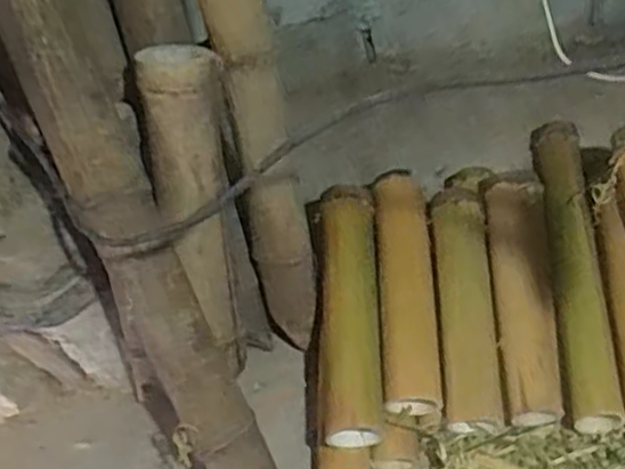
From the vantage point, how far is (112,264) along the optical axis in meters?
0.764

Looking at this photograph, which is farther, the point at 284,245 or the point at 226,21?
the point at 284,245

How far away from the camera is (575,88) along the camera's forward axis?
113.8 cm

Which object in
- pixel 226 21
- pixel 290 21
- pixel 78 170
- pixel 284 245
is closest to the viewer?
pixel 78 170

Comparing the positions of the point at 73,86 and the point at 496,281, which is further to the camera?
the point at 496,281

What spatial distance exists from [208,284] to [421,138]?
18.60 inches

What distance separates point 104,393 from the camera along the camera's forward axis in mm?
1019

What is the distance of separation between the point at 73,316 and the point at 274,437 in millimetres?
305

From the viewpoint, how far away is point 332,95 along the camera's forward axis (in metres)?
1.256

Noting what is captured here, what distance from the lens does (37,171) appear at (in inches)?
34.07

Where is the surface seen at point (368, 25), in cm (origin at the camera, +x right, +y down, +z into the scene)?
(9.1, -32.4, 118.0)

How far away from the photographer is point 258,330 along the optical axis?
1008 mm

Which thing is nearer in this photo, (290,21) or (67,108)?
(67,108)

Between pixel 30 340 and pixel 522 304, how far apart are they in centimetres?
60.9

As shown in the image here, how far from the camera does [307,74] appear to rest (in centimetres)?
121.4

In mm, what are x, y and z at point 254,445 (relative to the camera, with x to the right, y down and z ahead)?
(-64, 241, 851)

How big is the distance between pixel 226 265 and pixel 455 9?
0.592 meters

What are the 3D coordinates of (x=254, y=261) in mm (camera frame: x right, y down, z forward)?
(-69, 35, 942)

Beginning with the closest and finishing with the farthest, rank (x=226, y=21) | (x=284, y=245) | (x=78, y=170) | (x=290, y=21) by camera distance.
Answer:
(x=78, y=170)
(x=226, y=21)
(x=284, y=245)
(x=290, y=21)

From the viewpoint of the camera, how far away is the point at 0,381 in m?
0.946

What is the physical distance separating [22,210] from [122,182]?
0.548 feet

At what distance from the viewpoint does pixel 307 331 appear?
1008 millimetres

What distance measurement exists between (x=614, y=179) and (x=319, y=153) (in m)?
0.456
